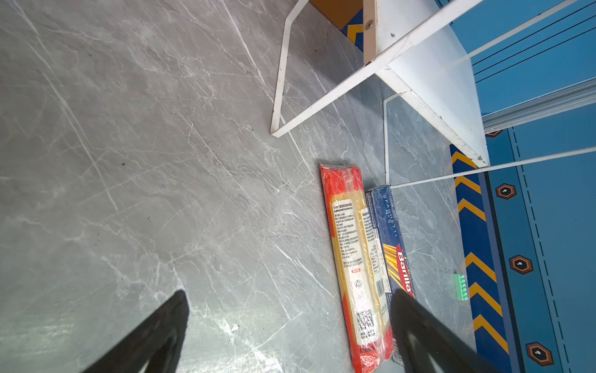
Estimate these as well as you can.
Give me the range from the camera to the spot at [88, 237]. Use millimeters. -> about 169 millimeters
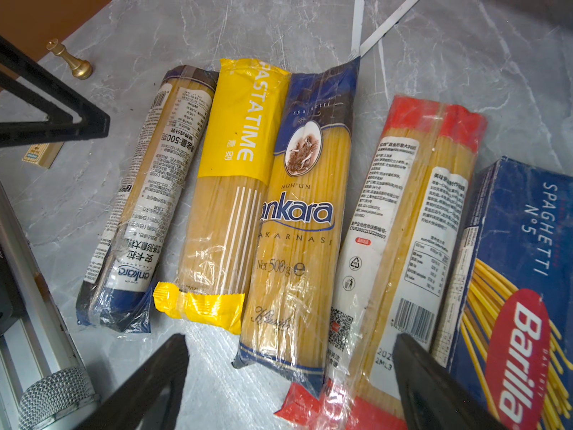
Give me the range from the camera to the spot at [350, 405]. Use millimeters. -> about 161 millimeters
